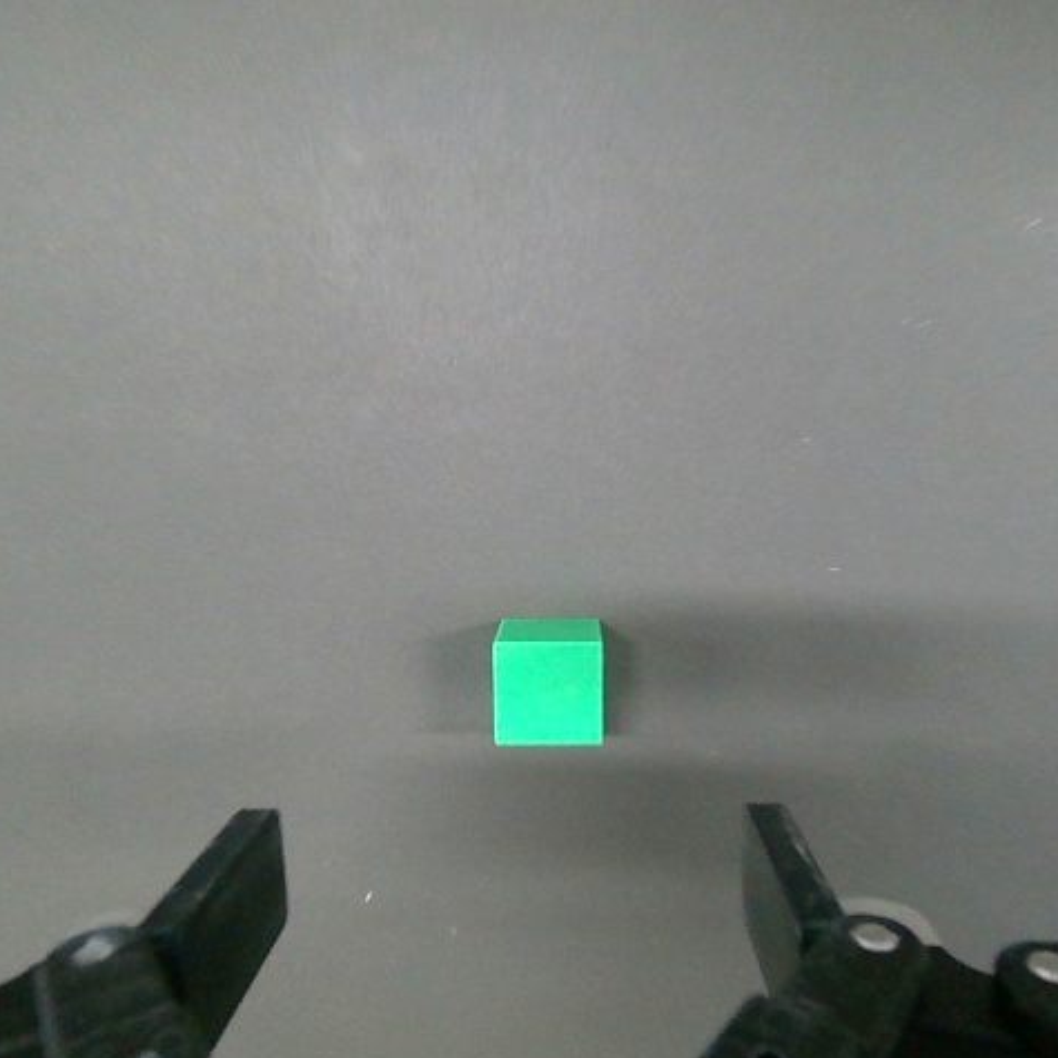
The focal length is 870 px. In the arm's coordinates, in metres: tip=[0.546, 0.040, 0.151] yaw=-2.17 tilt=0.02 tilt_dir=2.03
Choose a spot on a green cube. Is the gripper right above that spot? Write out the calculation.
Green cube: at (546, 658)
Spot straight below the gripper: (541, 704)
Offset right in the picture ≈ 0.002 m
Offset up in the picture ≈ 0.015 m
Picture right, in the arm's axes = (cos(yaw), sin(yaw)) = (cos(-2.17), sin(-2.17)) = (-0.564, -0.826)
Picture up, in the arm's axes = (-sin(yaw), cos(yaw)) = (0.826, -0.564)
Move = offset right · picture right + offset up · picture up = 0.002 · (-0.564, -0.826) + 0.015 · (0.826, -0.564) = (0.011, -0.010) m
Target = tip + move = (0.546, 0.040) + (0.011, -0.010) = (0.557, 0.030) m
Length of the move = √(0.011² + (-0.010)²) = 0.015 m
Lined up (within 0.02 m)? 0.015 < 0.02, so yes
